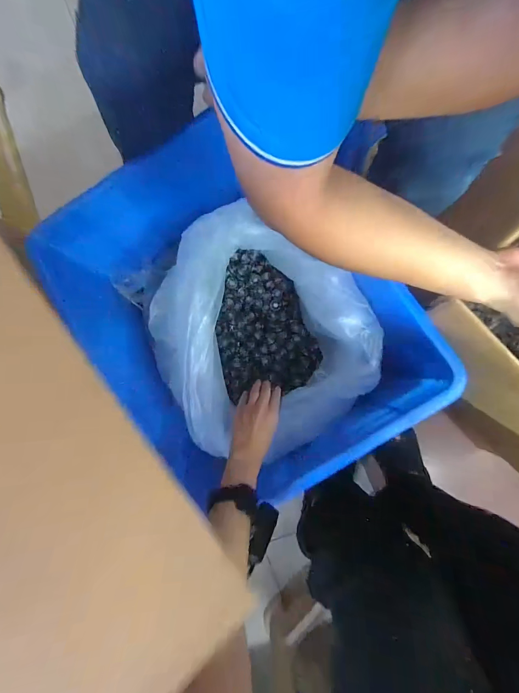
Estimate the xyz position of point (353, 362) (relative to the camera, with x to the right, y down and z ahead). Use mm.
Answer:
(170, 29, 590)

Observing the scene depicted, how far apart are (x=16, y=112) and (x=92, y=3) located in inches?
36.86

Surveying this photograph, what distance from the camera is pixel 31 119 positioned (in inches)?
42.44

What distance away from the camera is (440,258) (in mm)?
339

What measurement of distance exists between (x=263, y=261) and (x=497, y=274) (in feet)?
1.634

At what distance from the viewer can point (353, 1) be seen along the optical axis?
188 mm

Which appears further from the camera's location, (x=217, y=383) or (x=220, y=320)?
(x=220, y=320)

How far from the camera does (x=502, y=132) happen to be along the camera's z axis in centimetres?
37.5

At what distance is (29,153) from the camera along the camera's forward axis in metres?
1.029

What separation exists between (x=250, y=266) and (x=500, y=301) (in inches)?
20.58

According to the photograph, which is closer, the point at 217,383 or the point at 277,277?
the point at 217,383

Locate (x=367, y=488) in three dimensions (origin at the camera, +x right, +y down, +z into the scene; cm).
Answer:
(25.8, 33.8, 77.5)

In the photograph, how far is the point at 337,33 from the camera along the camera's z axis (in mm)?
198

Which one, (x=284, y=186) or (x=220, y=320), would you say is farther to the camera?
(x=220, y=320)

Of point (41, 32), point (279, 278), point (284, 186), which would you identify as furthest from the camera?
point (41, 32)

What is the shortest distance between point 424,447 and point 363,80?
989 millimetres

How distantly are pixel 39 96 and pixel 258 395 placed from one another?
1.335m

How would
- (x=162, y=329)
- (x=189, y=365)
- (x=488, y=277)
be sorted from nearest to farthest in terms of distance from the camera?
(x=488, y=277)
(x=189, y=365)
(x=162, y=329)

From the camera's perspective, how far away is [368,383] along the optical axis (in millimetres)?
572

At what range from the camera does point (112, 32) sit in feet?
1.479

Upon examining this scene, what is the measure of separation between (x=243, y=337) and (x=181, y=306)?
22.7 cm

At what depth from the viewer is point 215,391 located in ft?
1.880

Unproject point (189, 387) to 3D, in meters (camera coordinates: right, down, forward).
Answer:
(-0.124, 0.072, 0.571)
